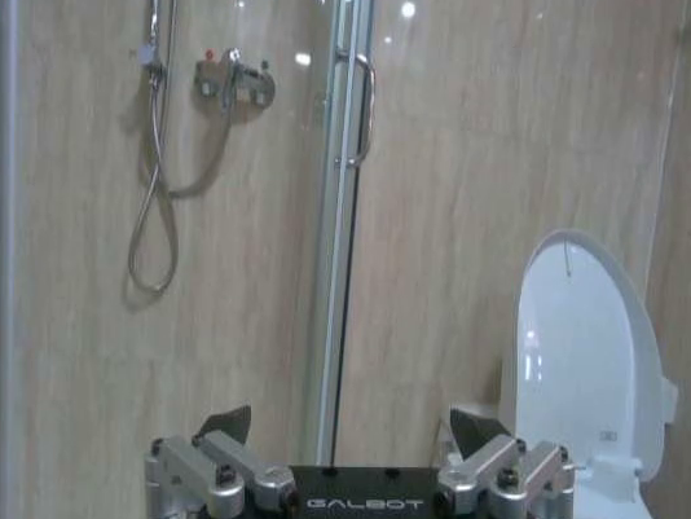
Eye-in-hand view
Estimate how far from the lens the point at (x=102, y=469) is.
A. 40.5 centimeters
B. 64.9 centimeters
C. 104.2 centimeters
C
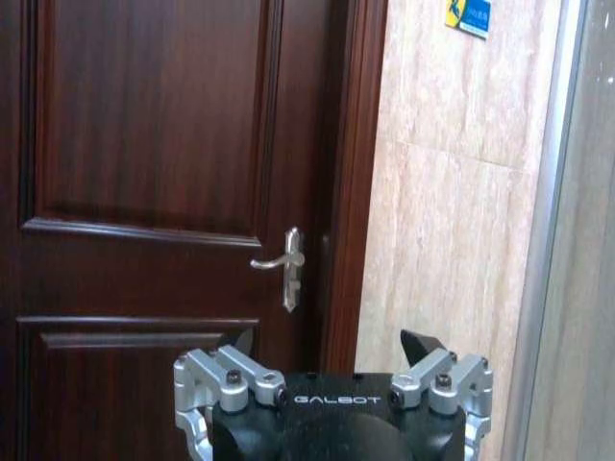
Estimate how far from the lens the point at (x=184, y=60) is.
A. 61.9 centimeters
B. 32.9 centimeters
A
